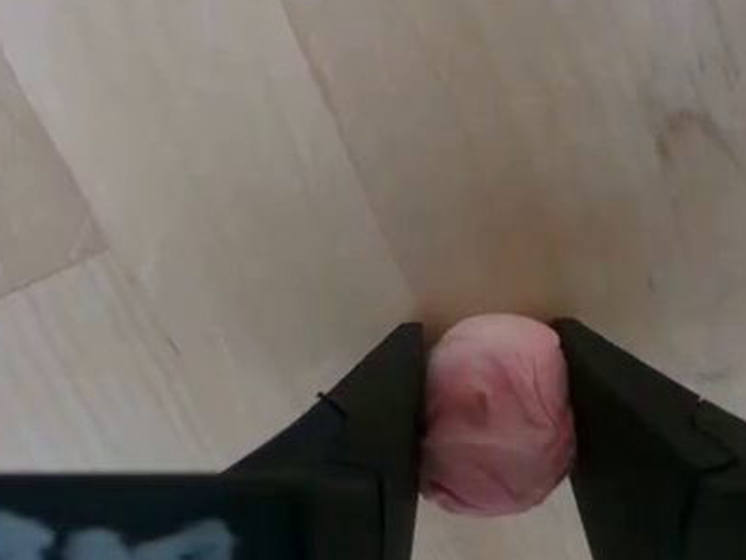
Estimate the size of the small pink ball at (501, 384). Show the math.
Real span ≈ 2.8 cm
Edge pixels: (494, 514), (505, 315)
Span in pixels = sqrt((505 - 494)^2 + (514 - 315)^2) = 199 px
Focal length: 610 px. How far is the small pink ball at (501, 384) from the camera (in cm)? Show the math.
Depth = focal length * real span / span in pixels = 610 * 2.8 / 199 = 8.6 cm
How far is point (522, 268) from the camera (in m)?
0.094
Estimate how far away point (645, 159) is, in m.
0.087
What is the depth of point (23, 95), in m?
0.090
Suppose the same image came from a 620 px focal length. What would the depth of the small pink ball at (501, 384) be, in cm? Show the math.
Depth = focal length * real span / span in pixels = 620 * 2.8 / 199 = 8.7 cm
